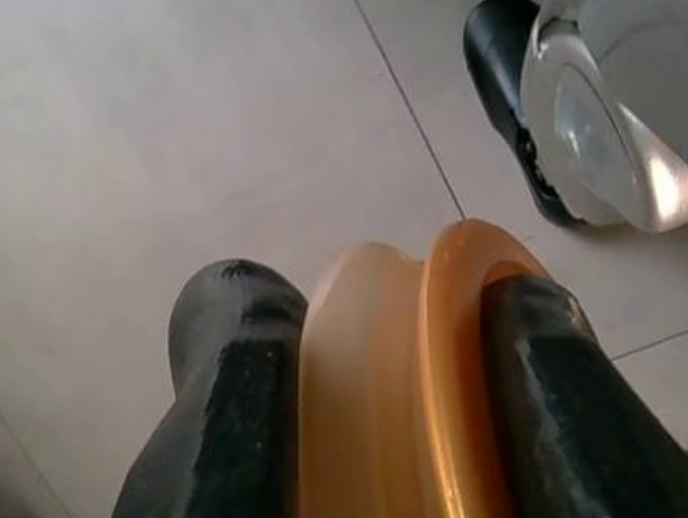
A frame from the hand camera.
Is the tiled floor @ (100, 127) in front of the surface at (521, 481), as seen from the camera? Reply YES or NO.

NO

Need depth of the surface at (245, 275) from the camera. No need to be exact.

The scene depth at the surface at (245, 275) is 93 mm.

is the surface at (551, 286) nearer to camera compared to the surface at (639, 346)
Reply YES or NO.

YES

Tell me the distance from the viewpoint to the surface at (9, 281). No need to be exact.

Looking through the camera, the surface at (9, 281) is about 719 mm away.

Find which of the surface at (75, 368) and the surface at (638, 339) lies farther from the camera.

Of the surface at (75, 368) and the surface at (638, 339), the one with the larger depth is the surface at (75, 368).

